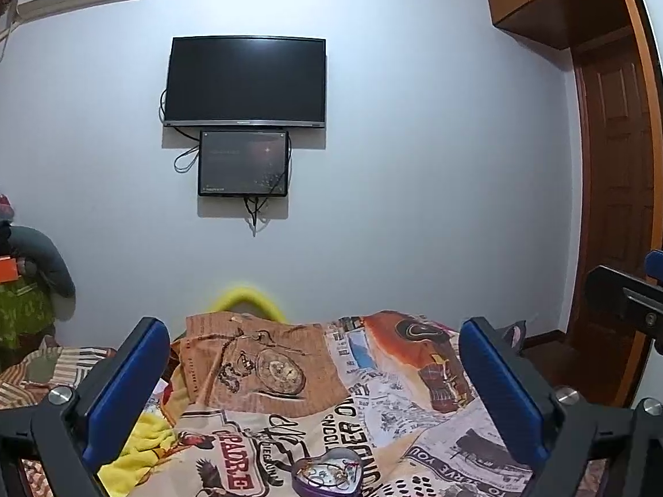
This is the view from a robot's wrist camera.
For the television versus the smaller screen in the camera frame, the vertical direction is up.
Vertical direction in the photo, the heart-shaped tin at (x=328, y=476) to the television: up.
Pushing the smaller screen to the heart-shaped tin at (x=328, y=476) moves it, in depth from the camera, closer
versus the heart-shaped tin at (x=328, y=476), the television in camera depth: farther
